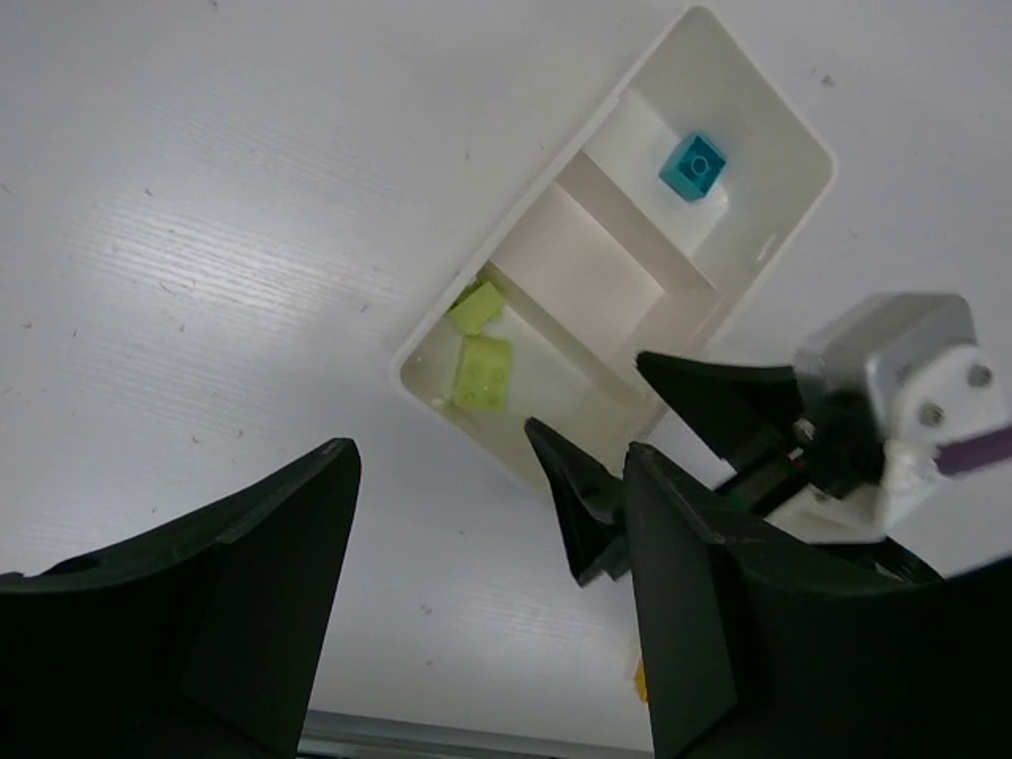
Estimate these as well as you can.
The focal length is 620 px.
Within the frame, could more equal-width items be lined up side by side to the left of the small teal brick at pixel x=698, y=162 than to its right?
yes
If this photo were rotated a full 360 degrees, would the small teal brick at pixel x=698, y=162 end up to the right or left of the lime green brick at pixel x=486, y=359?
right
